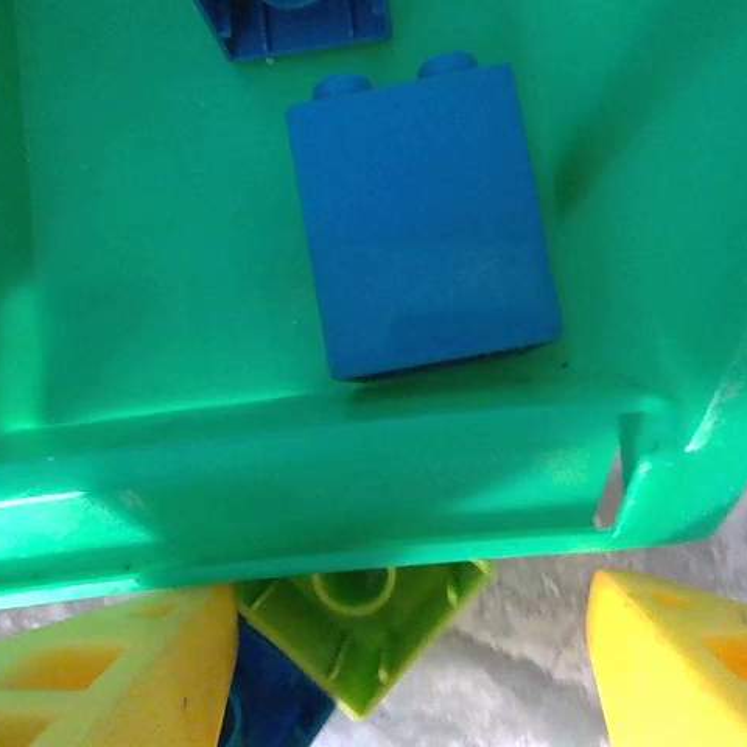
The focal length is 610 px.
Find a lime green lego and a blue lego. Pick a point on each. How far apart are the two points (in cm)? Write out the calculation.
Lime green lego: pixel (352, 629), depth ≈ 9.7 cm
Blue lego: pixel (419, 195), depth ≈ 8.2 cm
Difference across the image ≈ 6.6 cm
Depth difference = 9.7 − 8.2 = 1.5 cm
Distance = √(difference across the image² + depth difference²) = √(6.6² + 1.5²) = 6.8 cm
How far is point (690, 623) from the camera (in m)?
0.072
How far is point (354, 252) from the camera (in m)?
0.082
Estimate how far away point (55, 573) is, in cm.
7.7
